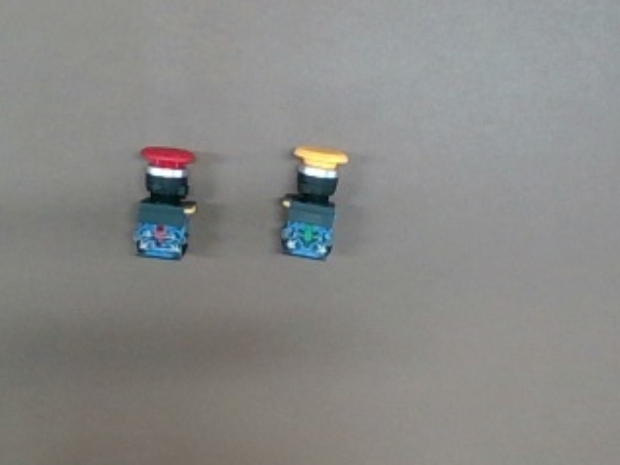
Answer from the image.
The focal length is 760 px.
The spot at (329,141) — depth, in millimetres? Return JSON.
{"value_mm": 561}
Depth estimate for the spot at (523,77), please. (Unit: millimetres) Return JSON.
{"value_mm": 549}
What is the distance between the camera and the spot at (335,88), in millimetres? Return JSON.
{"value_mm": 556}
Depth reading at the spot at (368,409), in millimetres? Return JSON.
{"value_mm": 589}
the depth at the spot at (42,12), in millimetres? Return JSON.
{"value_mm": 556}
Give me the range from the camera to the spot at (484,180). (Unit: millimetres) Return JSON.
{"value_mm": 560}
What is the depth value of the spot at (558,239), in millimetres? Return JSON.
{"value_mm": 564}
